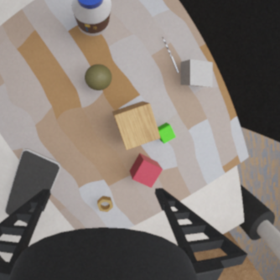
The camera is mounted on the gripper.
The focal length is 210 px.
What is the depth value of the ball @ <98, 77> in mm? 268 mm.
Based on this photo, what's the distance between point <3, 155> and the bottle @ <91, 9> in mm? 279 mm.
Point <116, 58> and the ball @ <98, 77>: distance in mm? 59 mm.
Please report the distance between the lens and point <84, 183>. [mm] 345 mm.
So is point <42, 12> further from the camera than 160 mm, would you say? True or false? True.
